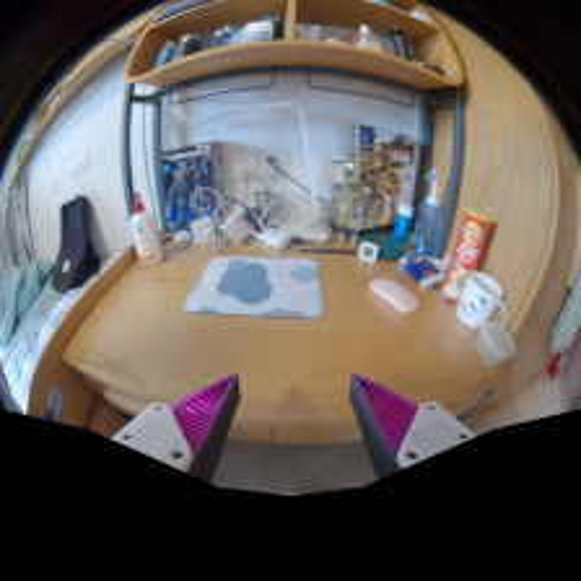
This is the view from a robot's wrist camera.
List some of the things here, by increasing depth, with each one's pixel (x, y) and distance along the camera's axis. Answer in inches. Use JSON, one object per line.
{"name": "white mug", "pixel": [481, 296], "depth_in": 12.5}
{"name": "red chip can", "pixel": [475, 229], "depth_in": 12.7}
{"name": "pink computer mouse", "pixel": [398, 296], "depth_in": 16.4}
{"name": "grey mouse pad", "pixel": [247, 286], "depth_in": 18.4}
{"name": "white pump bottle", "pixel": [146, 239], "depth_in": 20.0}
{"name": "clear spray bottle", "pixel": [429, 216], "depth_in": 20.5}
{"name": "small white digital clock", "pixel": [367, 252], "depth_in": 22.3}
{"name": "white power strip", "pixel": [273, 237], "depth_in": 23.2}

